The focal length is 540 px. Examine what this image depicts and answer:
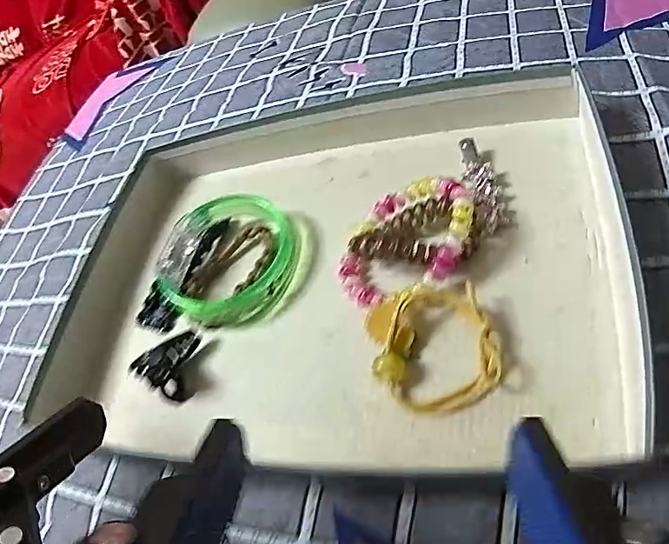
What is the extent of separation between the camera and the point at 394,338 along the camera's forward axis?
218 mm

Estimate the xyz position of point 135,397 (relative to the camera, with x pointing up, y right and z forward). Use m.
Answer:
(-0.066, -0.107, 0.267)

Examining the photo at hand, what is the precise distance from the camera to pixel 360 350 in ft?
0.763

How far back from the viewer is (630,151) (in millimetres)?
247

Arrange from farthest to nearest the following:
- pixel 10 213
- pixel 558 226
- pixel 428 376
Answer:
1. pixel 10 213
2. pixel 558 226
3. pixel 428 376

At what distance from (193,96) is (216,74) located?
0.108ft

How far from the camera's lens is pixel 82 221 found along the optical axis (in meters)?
0.410

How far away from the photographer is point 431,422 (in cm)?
20.1

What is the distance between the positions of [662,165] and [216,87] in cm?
36.8

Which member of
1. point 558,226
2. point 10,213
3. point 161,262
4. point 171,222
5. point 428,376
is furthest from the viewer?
point 10,213

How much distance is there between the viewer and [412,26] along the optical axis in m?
0.401

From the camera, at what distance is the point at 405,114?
0.300 m

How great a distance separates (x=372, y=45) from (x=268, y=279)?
0.240 meters

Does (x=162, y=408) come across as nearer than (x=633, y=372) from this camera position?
No

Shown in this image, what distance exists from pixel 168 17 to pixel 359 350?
92.1 centimetres

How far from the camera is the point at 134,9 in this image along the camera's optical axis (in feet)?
2.971

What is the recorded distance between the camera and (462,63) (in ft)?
1.128

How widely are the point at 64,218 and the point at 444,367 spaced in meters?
0.363

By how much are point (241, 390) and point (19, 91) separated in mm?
1363

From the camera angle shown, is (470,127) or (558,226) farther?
(470,127)

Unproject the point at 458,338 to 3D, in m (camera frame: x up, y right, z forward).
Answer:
(-0.028, 0.052, 0.219)

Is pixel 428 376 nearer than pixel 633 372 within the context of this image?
No

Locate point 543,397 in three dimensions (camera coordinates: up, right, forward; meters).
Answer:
(-0.048, 0.080, 0.190)
